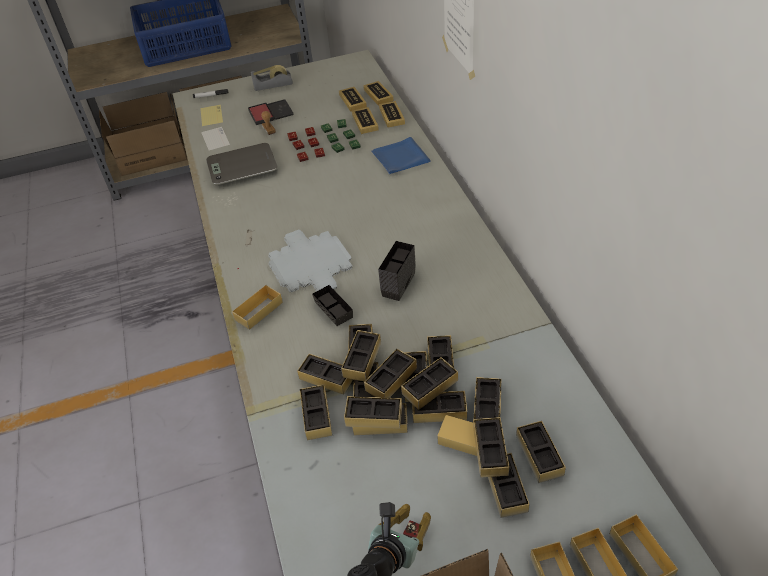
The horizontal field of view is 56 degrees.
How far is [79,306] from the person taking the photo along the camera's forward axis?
3.103m

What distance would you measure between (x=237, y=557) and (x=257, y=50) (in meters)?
2.217

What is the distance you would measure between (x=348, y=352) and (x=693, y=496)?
814mm

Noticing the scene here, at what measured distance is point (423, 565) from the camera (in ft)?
4.746

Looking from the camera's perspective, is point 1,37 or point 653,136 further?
point 1,37

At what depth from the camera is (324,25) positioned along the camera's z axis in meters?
3.818

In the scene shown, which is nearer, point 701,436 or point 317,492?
point 701,436

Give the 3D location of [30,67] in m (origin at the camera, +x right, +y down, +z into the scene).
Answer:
(-1.704, -1.063, 3.496)

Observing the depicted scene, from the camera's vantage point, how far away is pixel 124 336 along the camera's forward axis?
2963mm

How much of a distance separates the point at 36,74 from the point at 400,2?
204.4 centimetres

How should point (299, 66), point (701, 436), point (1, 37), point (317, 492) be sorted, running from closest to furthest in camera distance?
point (701, 436)
point (317, 492)
point (299, 66)
point (1, 37)

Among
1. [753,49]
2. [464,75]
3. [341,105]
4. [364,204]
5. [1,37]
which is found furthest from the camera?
[1,37]

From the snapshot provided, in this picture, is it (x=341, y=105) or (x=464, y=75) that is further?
(x=341, y=105)

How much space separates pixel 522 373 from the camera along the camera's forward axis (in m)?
1.760

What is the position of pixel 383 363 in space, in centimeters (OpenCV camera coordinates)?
(-0.1, 18.0, 172.9)

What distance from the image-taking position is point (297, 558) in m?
1.475

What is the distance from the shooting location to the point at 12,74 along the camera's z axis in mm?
3492

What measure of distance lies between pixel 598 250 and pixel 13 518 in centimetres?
208.1

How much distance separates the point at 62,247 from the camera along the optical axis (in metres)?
3.385

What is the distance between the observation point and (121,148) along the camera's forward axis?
3.475 m

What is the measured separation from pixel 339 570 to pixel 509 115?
115.0 centimetres

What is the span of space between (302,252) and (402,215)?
1.082 ft

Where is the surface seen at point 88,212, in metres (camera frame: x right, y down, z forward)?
(-1.449, -0.370, 3.558)
